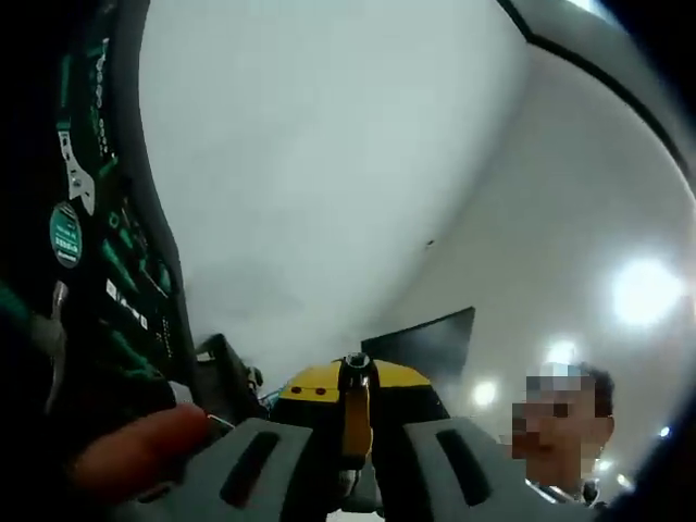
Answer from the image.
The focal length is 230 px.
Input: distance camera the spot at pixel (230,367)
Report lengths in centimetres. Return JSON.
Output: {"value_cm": 101.2}
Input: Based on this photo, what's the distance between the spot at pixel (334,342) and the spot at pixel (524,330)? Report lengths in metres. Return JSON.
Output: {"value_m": 1.664}
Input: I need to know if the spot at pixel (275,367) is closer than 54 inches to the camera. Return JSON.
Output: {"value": false}
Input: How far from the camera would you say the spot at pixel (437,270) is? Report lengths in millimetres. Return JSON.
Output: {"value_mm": 1852}
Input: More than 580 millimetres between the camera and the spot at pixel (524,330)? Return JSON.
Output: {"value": true}
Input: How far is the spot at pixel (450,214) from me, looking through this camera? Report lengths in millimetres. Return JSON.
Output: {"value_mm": 1438}
